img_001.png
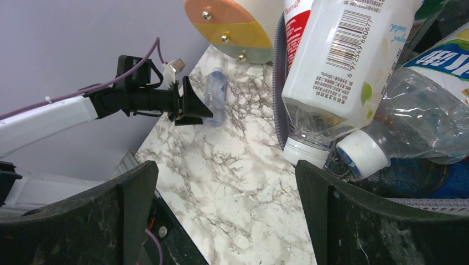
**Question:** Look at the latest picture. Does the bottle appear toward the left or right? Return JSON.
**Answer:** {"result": "right"}

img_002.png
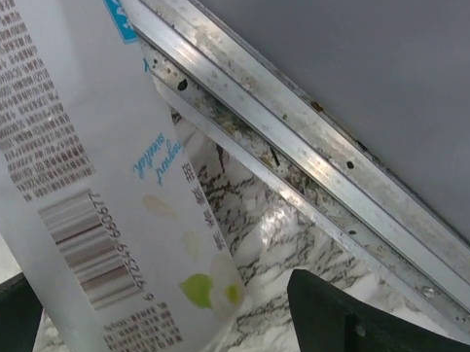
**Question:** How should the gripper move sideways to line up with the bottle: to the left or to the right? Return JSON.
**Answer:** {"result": "left"}

